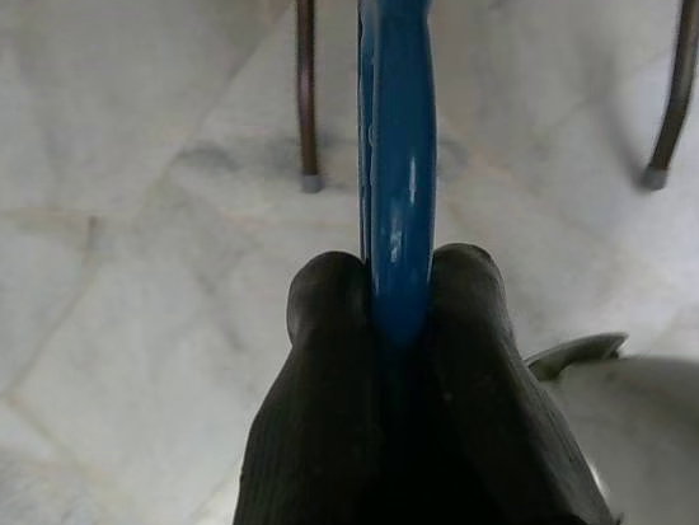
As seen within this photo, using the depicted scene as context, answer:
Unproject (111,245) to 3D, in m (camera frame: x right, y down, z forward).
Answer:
(-0.318, -0.022, 0.677)

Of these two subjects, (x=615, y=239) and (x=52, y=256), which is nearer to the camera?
(x=615, y=239)

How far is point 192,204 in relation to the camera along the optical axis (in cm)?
65.5

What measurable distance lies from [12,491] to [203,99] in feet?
1.979

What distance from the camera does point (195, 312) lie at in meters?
0.647

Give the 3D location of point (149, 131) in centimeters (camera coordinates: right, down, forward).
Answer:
(-26.9, -17.6, 68.4)

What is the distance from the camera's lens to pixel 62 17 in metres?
0.797

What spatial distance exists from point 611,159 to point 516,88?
0.445 feet

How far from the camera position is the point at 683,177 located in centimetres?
56.8

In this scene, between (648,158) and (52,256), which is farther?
(52,256)

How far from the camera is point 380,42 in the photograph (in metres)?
0.072

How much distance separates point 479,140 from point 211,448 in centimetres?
50.8

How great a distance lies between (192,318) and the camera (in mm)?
648

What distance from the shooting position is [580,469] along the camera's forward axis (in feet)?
0.201

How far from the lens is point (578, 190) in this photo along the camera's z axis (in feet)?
1.911

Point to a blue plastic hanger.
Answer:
[398,129]

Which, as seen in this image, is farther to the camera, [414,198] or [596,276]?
[596,276]

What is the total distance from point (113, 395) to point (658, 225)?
70.5cm
